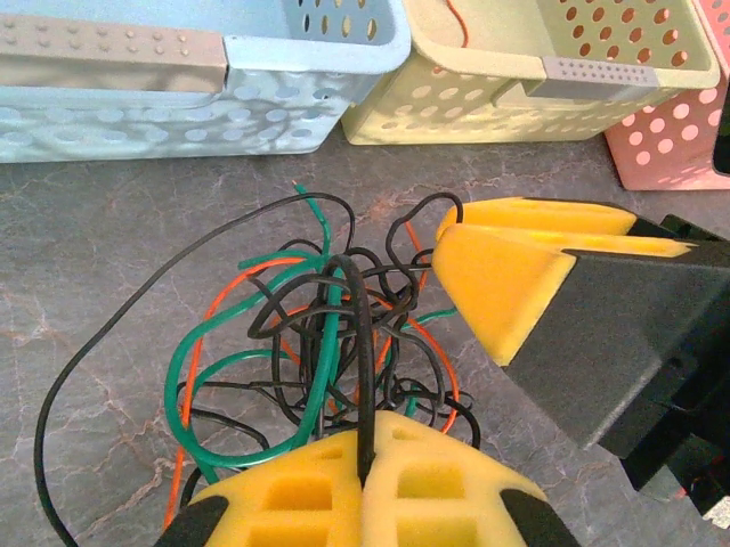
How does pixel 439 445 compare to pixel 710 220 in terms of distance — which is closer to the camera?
pixel 439 445

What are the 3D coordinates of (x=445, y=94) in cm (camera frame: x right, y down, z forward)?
(3.8, -8.0, 19.8)

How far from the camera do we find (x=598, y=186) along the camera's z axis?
31.0cm

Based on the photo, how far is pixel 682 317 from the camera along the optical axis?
103 millimetres

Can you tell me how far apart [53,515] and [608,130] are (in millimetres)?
374

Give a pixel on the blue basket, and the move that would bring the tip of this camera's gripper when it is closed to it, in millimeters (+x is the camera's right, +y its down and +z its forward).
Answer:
(171,115), offset (-67, -91, 64)

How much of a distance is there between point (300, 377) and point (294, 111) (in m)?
0.108

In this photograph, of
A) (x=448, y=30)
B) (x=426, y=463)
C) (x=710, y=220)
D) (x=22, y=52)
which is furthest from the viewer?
(x=710, y=220)

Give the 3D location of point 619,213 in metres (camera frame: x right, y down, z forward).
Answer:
(0.087, -0.020, 0.148)

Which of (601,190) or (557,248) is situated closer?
(557,248)

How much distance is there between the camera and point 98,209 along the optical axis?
0.589 feet

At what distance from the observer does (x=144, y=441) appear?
0.164 metres

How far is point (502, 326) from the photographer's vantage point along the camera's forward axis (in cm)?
11.5

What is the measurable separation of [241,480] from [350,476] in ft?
0.055

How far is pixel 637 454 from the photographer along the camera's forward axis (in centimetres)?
12.3

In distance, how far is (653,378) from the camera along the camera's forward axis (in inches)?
4.41

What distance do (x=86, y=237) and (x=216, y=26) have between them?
12.1 centimetres

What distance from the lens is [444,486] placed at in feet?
0.233

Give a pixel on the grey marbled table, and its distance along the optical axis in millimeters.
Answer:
(114,251), 178 millimeters
